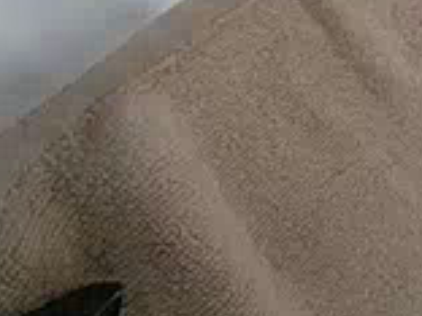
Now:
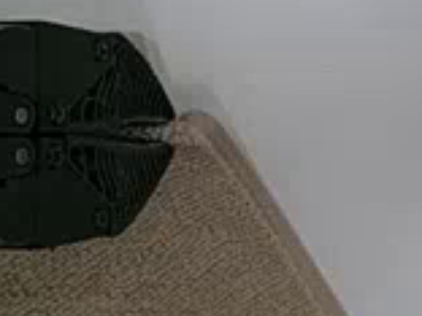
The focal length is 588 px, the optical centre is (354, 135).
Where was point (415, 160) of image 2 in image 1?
out of view
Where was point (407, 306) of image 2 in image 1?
out of view
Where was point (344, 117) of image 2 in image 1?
out of view
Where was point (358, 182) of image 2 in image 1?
out of view
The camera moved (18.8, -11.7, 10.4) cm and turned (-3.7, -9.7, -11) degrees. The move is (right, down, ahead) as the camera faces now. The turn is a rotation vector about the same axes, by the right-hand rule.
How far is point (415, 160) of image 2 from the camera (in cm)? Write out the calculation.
Match in image 1: out of view, so can't triangulate
Estimated depth ≈ 23.4 cm
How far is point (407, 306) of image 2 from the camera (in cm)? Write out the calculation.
Match in image 1: out of view, so can't triangulate
Estimated depth ≈ 22.8 cm
